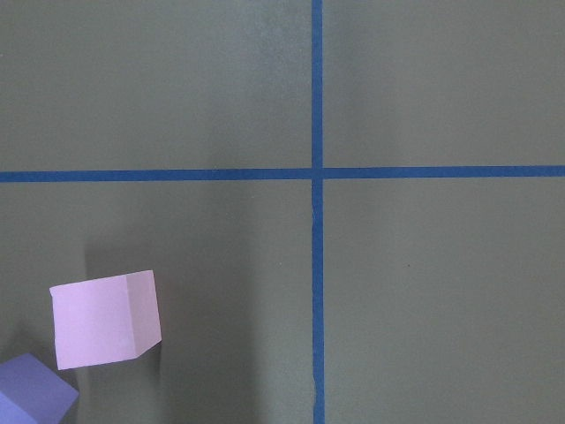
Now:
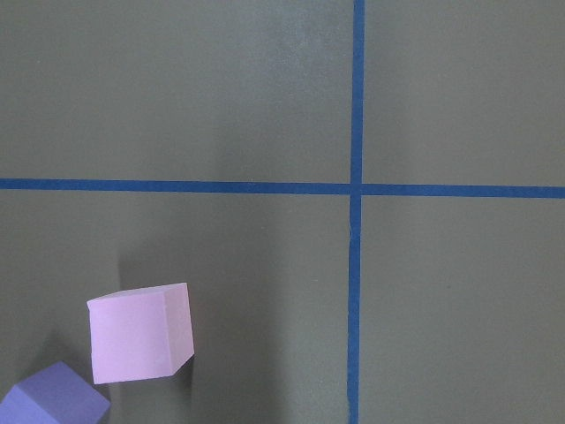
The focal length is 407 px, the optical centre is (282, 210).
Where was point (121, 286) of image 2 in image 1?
[87, 276]
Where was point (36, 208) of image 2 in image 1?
[1, 201]
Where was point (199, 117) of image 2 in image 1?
[162, 107]
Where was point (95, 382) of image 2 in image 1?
[59, 367]
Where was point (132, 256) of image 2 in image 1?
[98, 245]
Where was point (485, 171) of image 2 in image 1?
[442, 153]
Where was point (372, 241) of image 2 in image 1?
[334, 224]
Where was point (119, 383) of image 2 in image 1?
[85, 370]
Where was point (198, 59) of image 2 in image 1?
[160, 50]
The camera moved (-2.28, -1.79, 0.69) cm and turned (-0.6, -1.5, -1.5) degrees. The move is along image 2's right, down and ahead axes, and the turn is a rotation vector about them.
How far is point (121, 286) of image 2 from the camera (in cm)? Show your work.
In image 1: (87, 276)
Lens distortion: small
Without the rotation = (87, 276) rotated by (0.6, 1.5, 1.5) degrees = (99, 266)
Shift in x = 99 - 121 = -22 px
Pixels from centre = 99 - 282 = -183 px
Depth = (focal length * move right - pixels from centre * move ahead) / shift = (407 * (-2.28) - (-183) * 0.69) / (-22) = (-927.96 - (-126.27)) / (-22) = -801.69 / (-22) = 36.4 cm
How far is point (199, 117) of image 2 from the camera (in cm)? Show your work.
In image 1: (162, 107)
Lens distortion: small
Without the rotation = (162, 107) rotated by (0.6, 1.5, 1.5) degrees = (176, 100)
Shift in x = 176 - 199 = -23 px
Pixels from centre = 176 - 282 = -106 px
Depth = (focal length * move right - pixels from centre * move ahead) / shift = (407 * (-2.28) - (-106) * 0.69) / (-23) = (-927.96 - (-73.14)) / (-23) = -854.82 / (-23) = 37.2 cm
